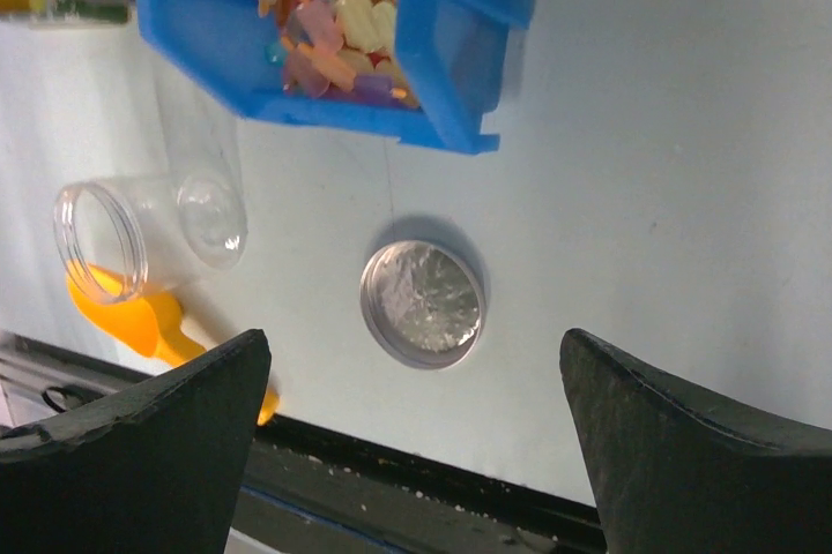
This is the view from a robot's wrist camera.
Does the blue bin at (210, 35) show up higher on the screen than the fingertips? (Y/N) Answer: Y
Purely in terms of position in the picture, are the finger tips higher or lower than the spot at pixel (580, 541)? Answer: Higher
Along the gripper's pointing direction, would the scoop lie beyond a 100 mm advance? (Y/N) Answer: Y
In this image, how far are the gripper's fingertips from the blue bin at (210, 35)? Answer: Approx. 203 mm
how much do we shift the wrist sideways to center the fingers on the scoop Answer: 234 mm left
